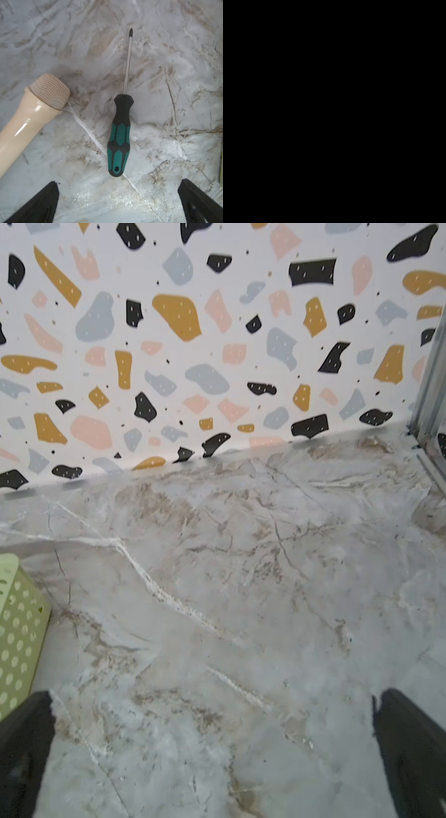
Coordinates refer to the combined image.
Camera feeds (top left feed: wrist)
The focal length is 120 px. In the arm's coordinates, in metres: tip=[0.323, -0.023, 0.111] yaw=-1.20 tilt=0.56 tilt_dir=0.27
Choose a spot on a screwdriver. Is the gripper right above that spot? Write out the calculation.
Screwdriver: pixel (119, 135)
Going straight down, the gripper lands at: (116, 159)
Error right in the picture ~ 0.004 m
Error up in the picture ~ 0.030 m
Picture right, in the arm's axes = (cos(yaw), sin(yaw)) = (cos(-1.20), sin(-1.20)) = (0.362, -0.932)
Picture up, in the arm's axes = (-sin(yaw), cos(yaw)) = (0.932, 0.362)
Move = error right * picture right + error up * picture up = 0.004 * (0.362, -0.932) + 0.030 * (0.932, 0.362) = (0.029, 0.007) m
New position = tip + move = (0.323, -0.023) + (0.029, 0.007) = (0.352, -0.016) m
Distance to move = sqrt(0.029**2 + 0.007**2) = 0.030 m
Lined up (within 0.02 m)? 0.030 >= 0.02, so no
